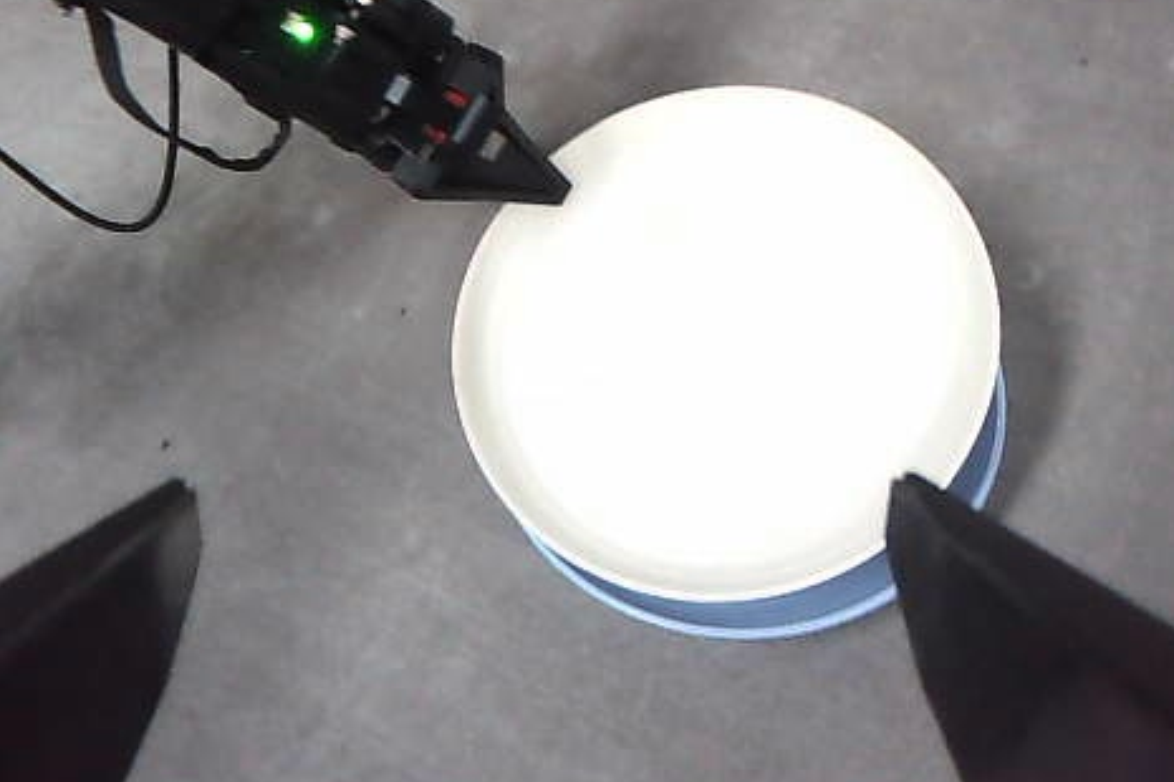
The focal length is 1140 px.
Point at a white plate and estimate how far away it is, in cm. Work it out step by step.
Position in the image: (705, 356)
Edge pixels: (537, 533), (917, 153)
Apparent span = sqrt((917 - 537)^2 + (533 - 153)^2) = 537 px
True span ≈ 20.0 cm
Distance = focal length * true span / apparent span = 1140 * 20.0 / 537 = 42.5 cm
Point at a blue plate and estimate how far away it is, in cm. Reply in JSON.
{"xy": [829, 604], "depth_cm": 39.6}
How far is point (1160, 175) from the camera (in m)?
0.493
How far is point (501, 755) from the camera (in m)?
0.408
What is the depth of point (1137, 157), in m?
0.500
